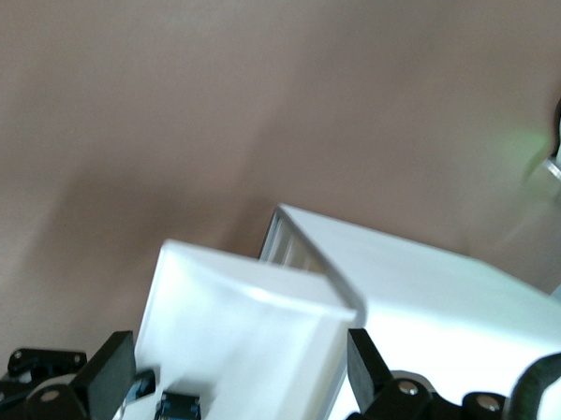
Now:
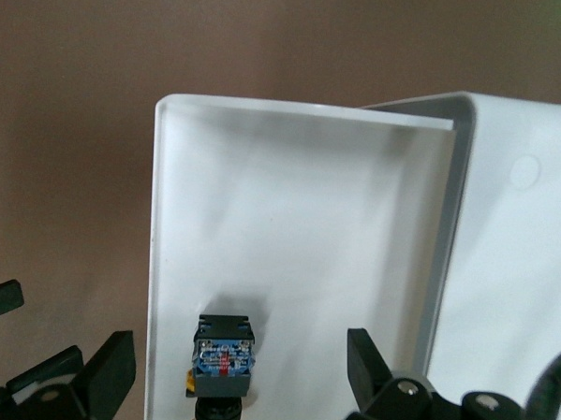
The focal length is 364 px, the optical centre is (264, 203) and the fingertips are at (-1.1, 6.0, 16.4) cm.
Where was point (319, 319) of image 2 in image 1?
[249, 406]
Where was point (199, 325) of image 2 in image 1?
[162, 401]
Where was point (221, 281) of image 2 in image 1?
[185, 368]
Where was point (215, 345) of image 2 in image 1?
out of view
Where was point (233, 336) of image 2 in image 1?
[185, 416]
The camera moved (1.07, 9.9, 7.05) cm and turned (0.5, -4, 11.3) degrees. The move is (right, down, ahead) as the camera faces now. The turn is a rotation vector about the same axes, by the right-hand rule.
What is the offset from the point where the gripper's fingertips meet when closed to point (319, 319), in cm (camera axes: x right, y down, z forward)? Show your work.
Match in image 1: (249, 406)
Lens distortion: small
Without the rotation = (249, 406) rotated by (-0.5, 4, -11.3) degrees = (315, 407)
Parallax in y = 407 − 319 = 88 px
Pixels from centre = 407 − 203 = 204 px
Depth = (focal length × move down − pixels from centre × move ahead) ÷ parallax = (364 × 9.9 − 204 × 7.05) ÷ 88 = (3603.6 − 1438.2) ÷ 88 = 2165.4 ÷ 88 = 24.6 cm
Right of the camera = (x − centre x) × depth ÷ focal length = (319 − 264) × 24.6 ÷ 364 = 3.7 cm
Down from the camera = (y − centre y) × depth ÷ focal length = (319 − 203) × 24.6 ÷ 364 = 7.8 cm
From the fingertips = (right, down, depth) − fingertips = (3.7, 7.8, 24.6) − (-1.1, 6.0, 16.4) = (4.8, 1.8, 8.2) cm
Is that point where the fingertips would close? no
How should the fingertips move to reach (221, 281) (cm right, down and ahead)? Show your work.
Match in image 1: (185, 368)
Lens distortion: small
Without the rotation = (185, 368) rotated by (-0.5, 4, -11.3) degrees = (245, 380)
Parallax in y = 380 − 281 = 99 px
Pixels from centre = 380 − 203 = 177 px
Depth = (focal length × move down − pixels from centre × move ahead) ÷ parallax = (364 × 9.9 − 177 × 7.05) ÷ 99 = (3603.6 − 1247.85) ÷ 99 = 2355.75 ÷ 99 = 23.8 cm
Right of the camera = (x − centre x) × depth ÷ focal length = (221 − 264) × 23.8 ÷ 364 = -2.8 cm
Down from the camera = (y − centre y) × depth ÷ focal length = (281 − 203) × 23.8 ÷ 364 = 5.1 cm
From the fingertips = (right, down, depth) − fingertips = (-2.8, 5.1, 23.8) − (-1.1, 6.0, 16.4) = (-1.7, -0.9, 7.4) cm
Is that point where the fingertips would close? no
